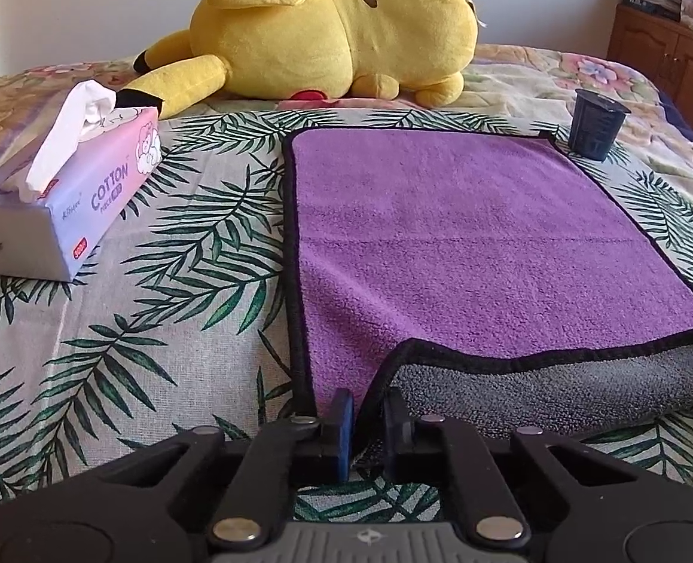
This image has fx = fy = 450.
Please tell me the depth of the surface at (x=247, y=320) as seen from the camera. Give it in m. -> The depth is 0.209 m.
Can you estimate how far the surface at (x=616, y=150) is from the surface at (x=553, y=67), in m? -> ~0.430 m
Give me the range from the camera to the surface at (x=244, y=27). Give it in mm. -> Around 437 mm.
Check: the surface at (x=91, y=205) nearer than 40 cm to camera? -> yes
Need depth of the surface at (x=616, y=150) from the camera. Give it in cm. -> Estimated at 45.5 cm.
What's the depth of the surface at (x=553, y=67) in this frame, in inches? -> Roughly 30.2 in from the viewpoint.
